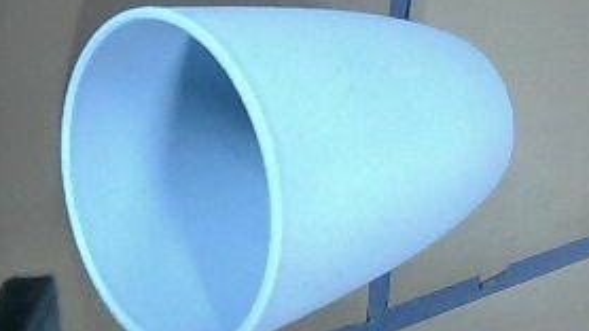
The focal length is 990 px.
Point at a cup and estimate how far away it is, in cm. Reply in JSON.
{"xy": [352, 158], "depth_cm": 20.8}
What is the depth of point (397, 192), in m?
0.223
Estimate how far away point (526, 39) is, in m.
0.359
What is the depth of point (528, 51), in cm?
36.2
